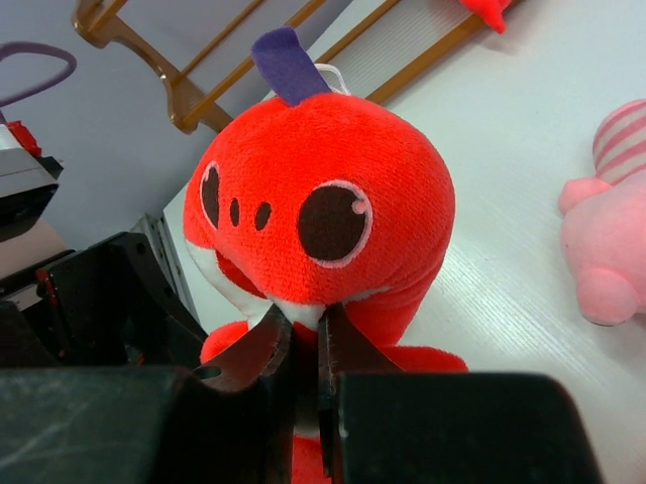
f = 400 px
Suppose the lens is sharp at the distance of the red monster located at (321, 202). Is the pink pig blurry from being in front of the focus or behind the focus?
behind the focus

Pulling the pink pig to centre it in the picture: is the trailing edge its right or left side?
right

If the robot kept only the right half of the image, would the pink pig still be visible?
yes

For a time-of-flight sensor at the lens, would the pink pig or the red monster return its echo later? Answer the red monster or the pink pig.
the pink pig

